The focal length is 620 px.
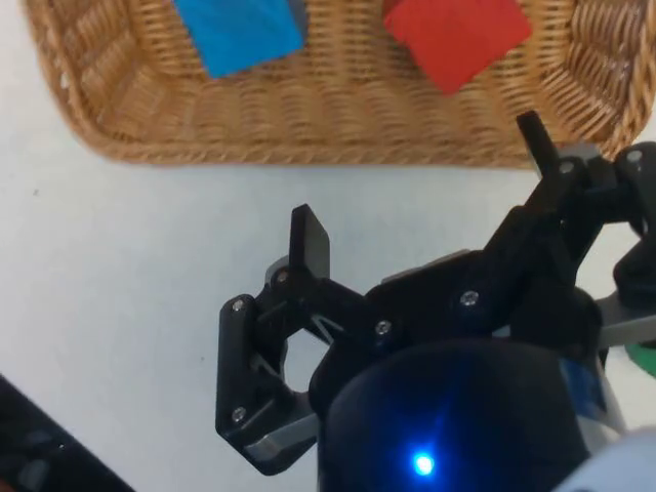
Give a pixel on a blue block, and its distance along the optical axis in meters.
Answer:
(239, 32), 0.290 meters

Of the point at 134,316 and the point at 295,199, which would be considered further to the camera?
the point at 134,316

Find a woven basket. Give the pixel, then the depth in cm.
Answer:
(338, 113), 34.2 cm

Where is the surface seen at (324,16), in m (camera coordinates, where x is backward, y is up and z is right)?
(-0.336, 0.129, -0.003)

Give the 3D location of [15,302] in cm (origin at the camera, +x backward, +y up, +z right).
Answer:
(-49.7, -3.6, -24.8)

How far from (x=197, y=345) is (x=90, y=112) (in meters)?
0.240

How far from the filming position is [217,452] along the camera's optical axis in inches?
23.58

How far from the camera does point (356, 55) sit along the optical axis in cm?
34.8

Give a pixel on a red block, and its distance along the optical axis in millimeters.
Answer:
[457, 36], 281 millimeters

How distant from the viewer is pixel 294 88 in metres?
0.354

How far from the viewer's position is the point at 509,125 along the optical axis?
33.5 centimetres

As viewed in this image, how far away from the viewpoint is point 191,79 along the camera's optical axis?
361 mm

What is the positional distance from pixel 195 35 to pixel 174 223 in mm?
176

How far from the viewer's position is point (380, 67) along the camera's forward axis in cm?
35.0

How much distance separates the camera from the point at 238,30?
28.9 cm

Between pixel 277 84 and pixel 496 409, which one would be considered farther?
pixel 277 84

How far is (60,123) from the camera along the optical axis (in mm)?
400

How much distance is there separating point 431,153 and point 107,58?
0.178 metres

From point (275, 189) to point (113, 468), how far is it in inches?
14.86
